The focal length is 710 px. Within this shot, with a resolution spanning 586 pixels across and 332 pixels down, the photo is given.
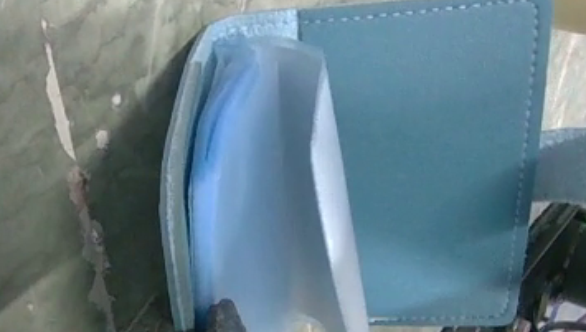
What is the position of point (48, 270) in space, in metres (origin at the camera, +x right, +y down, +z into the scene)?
(-0.054, 0.023, 0.151)

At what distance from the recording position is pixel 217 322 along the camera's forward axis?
4.82 inches

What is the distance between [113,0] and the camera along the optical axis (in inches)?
5.83

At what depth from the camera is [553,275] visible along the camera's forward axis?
0.49m

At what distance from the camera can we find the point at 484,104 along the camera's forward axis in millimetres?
176

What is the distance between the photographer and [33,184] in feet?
0.47

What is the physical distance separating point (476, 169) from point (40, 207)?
10.5 centimetres

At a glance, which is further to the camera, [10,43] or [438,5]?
[438,5]

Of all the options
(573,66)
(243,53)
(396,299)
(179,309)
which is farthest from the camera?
(573,66)

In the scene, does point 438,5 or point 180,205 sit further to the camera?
point 438,5

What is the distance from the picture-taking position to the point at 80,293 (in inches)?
6.33

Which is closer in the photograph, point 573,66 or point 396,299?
point 396,299

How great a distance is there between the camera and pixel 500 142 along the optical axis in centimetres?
17.9

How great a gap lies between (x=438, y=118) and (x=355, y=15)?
0.104 feet

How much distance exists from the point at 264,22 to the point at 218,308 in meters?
0.07

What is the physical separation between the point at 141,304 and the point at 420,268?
0.07 metres

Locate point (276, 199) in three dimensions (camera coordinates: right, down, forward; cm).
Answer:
(-0.4, 0.7, 15.4)

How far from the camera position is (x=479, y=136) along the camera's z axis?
0.587 feet

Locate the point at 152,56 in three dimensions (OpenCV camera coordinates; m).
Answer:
(-0.032, -0.024, 0.162)

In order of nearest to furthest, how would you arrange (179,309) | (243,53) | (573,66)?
(179,309) < (243,53) < (573,66)

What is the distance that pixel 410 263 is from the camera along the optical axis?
19.3 cm

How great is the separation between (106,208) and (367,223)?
0.220ft
